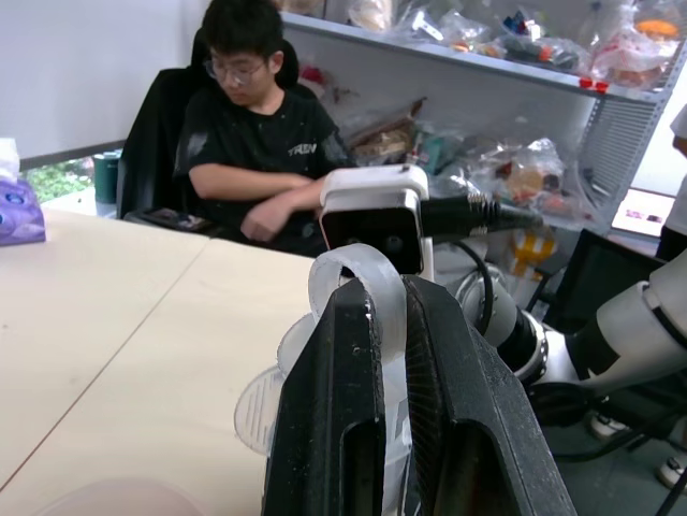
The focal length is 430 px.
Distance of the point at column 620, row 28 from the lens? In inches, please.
53.4 in
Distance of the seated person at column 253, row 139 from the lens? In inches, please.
43.0 in
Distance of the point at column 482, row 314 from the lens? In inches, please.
10.9 in
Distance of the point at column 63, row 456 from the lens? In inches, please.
12.1 in
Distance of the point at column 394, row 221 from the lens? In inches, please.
6.9 in
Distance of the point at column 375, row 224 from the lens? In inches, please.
7.1 in
